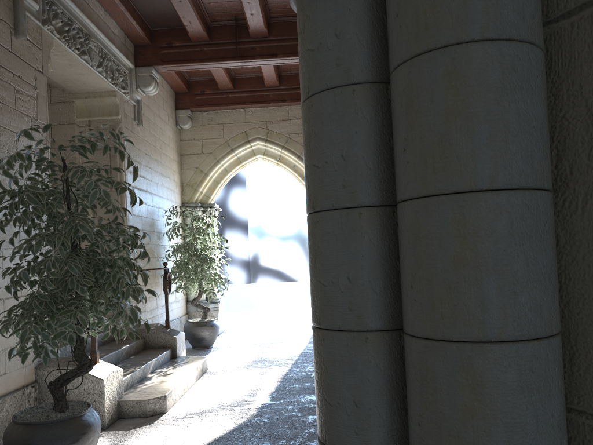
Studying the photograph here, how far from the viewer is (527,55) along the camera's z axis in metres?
0.80

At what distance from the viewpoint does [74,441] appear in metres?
2.22

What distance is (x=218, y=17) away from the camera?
197 inches

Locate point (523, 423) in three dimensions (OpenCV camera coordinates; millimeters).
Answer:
(345, 268, 778)

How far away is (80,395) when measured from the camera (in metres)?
3.05

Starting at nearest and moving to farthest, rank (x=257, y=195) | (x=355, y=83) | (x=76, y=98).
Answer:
1. (x=355, y=83)
2. (x=76, y=98)
3. (x=257, y=195)

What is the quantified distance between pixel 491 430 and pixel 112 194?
14.5 feet

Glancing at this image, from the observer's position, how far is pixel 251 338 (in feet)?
20.8

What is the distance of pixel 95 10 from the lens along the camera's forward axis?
167 inches

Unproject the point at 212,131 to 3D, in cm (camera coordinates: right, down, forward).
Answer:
(-109, -151, 671)

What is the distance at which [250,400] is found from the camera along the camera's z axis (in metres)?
3.52

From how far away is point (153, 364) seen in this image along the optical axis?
161 inches

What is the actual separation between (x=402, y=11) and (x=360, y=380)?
655 millimetres

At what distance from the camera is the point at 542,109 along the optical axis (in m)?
0.82

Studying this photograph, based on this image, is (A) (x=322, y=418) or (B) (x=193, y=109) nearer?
(A) (x=322, y=418)

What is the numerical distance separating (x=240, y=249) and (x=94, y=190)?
10.7 metres

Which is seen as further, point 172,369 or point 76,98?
point 76,98

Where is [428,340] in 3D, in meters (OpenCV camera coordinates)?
(0.21, 0.15, 0.84)

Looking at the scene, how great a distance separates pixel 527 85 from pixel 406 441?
0.65 metres

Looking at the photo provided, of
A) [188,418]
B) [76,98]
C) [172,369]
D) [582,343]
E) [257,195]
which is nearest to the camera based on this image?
[582,343]

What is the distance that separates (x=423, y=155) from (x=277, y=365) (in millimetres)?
4019

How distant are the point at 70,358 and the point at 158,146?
319 centimetres

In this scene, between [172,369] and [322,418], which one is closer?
[322,418]
